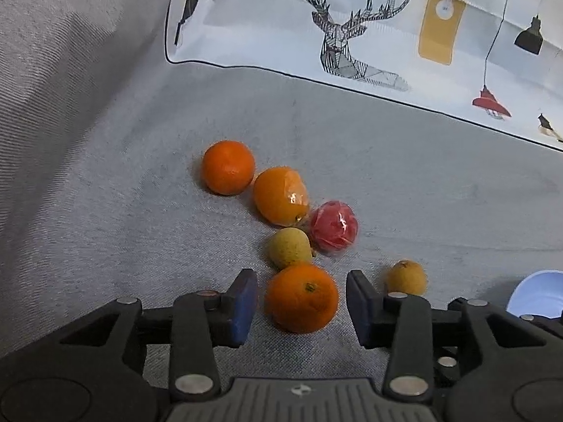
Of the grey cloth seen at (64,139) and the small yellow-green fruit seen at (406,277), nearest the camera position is the grey cloth.
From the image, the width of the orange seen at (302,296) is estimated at 37 millimetres.
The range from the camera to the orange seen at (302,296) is 180 millimetres.
